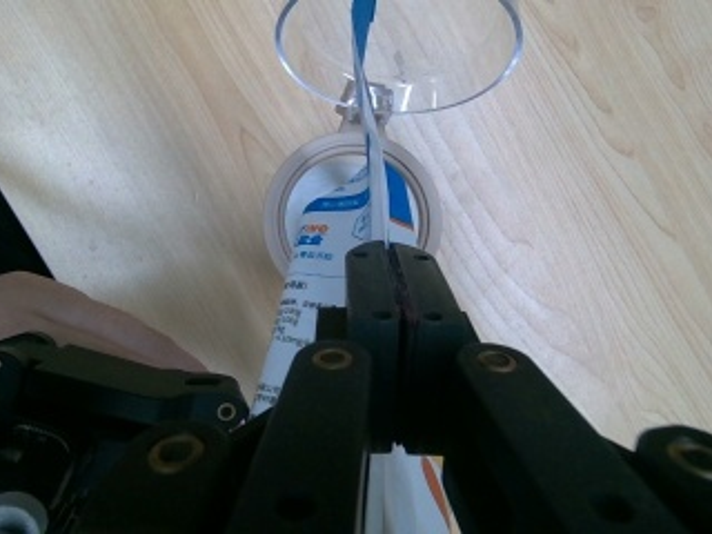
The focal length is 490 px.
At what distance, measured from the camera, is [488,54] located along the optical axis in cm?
31.5

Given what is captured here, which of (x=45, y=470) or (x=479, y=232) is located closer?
(x=45, y=470)

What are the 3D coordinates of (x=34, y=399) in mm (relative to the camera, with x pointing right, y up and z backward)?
(-78, -32, -114)

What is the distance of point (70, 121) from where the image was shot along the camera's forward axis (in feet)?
0.92

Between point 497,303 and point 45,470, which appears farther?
point 497,303

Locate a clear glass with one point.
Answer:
[399, 56]

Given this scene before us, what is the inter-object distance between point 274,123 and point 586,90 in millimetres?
208

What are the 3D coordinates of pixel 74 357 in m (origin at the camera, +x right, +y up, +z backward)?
(-0.074, -0.024, -0.126)

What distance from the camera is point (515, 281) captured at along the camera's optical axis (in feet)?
1.05

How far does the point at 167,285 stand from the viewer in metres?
0.29

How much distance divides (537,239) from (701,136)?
5.57 inches

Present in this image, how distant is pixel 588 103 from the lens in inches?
12.82

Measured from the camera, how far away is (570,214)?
12.80 inches

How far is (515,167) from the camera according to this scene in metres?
0.32

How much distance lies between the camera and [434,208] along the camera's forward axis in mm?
218

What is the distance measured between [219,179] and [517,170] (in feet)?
0.63

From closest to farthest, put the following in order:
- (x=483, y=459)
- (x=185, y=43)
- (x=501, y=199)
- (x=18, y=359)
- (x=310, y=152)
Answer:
(x=483, y=459) < (x=18, y=359) < (x=310, y=152) < (x=185, y=43) < (x=501, y=199)

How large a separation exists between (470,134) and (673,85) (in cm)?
15.1
